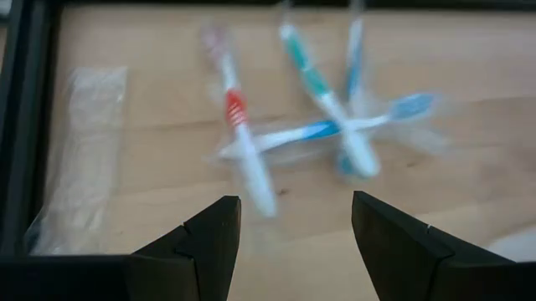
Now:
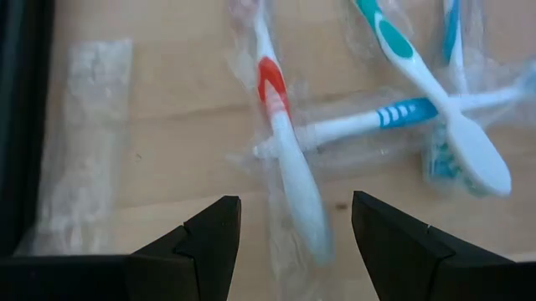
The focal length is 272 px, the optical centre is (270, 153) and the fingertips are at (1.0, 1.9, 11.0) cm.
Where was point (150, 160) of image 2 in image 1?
[142, 159]
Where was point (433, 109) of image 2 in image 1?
[337, 128]
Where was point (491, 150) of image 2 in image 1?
[371, 153]
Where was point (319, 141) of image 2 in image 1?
[266, 147]
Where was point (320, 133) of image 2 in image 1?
[266, 141]
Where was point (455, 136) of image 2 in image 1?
[350, 145]
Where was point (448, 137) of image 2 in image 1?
[346, 145]
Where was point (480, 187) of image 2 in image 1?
[362, 174]
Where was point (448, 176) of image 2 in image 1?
[347, 169]
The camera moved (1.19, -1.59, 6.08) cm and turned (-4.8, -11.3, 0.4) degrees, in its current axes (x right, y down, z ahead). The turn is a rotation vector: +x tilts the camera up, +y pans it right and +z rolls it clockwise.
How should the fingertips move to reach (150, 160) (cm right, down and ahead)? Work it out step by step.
Same point in image 1: (142, 159)
Lens distortion: small
Without the rotation = (142, 159) rotated by (4.8, 11.3, -0.4) degrees = (203, 137)
Disparity in x = 203 − 150 = 53 px
Pixels from centre = 203 − 270 = -67 px
Depth = (focal length × move right − pixels from centre × move ahead) / disparity = (272 × 1.19 − (-67) × 6.08) / 53 = (323.68 − (-407.36)) / 53 = 731.04 / 53 = 13.8 cm
Right of the camera = (x − centre x) × depth / focal length = (150 − 270) × 13.8 / 272 = -6.1 cm
Down from the camera = (y − centre y) × depth / focal length = (160 − 153) × 13.8 / 272 = 0.4 cm
Offset = (right, down, depth) − fingertips = (-6.1, 0.4, 13.8) − (1.0, 1.9, 11.0) = (-7.1, -1.5, 2.8) cm
Between the fingers? no
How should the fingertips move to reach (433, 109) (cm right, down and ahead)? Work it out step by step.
Same point in image 1: (337, 128)
Lens distortion: small, but the parallax is too slight for a reliable depth
Depth ≈ 12.5 cm
Right of the camera = (x − centre x) × depth / focal length = (433 − 270) × 12.5 / 272 = 7.5 cm
Down from the camera = (y − centre y) × depth / focal length = (109 − 153) × 12.5 / 272 = -2.0 cm
Offset = (right, down, depth) − fingertips = (7.5, -2.0, 12.5) − (1.0, 1.9, 11.0) = (6.5, -3.9, 1.5) cm
Between the fingers? no
